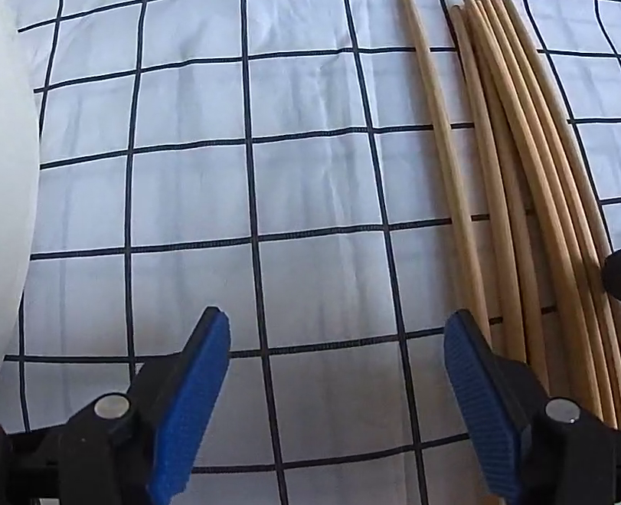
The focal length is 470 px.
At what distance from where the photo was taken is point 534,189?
0.537ft

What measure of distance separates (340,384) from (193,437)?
7.0 centimetres

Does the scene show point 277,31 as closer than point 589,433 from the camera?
No

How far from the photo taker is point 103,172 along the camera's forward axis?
0.170m

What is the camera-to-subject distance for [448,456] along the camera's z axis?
0.147 meters

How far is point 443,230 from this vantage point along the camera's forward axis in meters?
0.167

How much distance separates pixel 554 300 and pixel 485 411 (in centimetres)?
9.0

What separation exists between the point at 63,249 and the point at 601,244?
0.209 metres

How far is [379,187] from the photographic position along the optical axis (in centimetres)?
17.0

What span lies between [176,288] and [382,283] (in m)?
0.072

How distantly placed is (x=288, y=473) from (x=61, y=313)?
0.098 meters

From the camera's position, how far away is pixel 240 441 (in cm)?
14.7

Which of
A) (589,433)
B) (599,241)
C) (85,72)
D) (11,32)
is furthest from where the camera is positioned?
(85,72)

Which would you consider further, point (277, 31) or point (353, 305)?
point (277, 31)

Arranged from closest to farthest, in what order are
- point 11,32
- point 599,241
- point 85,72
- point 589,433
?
point 589,433, point 11,32, point 599,241, point 85,72

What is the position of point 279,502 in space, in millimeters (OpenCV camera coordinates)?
(-11, 84, 142)

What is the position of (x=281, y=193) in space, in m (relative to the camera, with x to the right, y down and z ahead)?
(-0.011, -0.021, 0.169)

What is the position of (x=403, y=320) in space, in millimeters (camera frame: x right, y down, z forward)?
(32, 24, 159)

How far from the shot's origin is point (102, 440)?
72 millimetres

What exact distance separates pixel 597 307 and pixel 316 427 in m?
0.111

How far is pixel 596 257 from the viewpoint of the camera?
15.8cm

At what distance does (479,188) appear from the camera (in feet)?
0.562
